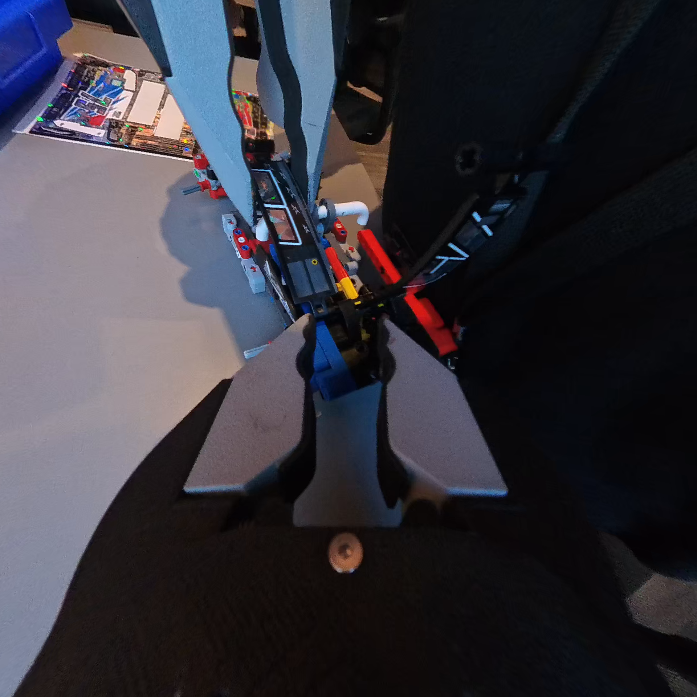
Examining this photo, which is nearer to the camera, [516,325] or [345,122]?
[516,325]

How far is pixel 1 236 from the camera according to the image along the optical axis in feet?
0.623

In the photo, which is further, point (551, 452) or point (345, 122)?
point (345, 122)

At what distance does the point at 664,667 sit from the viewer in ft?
1.056

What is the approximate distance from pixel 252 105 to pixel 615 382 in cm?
43.5

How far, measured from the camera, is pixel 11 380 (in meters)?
0.152

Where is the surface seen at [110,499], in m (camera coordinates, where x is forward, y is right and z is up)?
(0.138, -0.112, -0.071)

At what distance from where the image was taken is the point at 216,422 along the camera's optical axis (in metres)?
0.079

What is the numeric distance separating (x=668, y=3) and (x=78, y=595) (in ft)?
0.638

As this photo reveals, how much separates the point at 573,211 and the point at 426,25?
103mm

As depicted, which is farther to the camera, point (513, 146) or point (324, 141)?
point (324, 141)

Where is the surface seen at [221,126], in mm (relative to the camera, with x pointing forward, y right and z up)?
(127, -55, 96)

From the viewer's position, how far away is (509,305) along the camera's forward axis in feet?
0.512

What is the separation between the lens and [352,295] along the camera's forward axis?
166 millimetres

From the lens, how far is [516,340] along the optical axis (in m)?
0.165

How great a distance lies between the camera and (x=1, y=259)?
0.183m

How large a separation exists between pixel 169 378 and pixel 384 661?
174 millimetres
